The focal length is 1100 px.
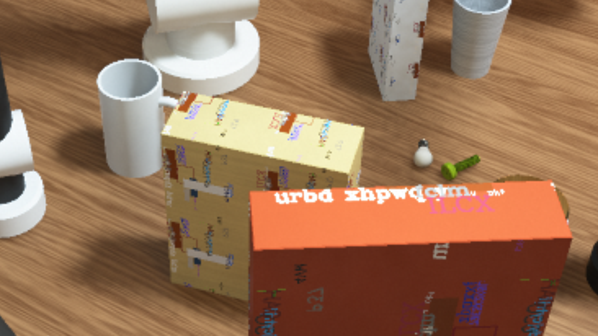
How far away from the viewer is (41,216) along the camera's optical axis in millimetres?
1136

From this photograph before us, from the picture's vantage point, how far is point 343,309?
76.2 cm

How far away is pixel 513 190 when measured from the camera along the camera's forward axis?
759mm

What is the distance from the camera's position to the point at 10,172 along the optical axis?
1075 mm

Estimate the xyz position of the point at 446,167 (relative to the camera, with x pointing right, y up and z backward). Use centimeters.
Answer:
(15.8, 0.1, -119.4)

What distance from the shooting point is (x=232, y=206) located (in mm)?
986

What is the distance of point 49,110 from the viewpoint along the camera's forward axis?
1266mm

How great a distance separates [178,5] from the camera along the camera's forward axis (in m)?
1.21

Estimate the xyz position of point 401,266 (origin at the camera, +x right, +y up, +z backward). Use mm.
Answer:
(67, -65, -736)

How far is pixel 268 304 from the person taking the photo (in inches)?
29.60

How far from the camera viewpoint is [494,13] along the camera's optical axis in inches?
49.33
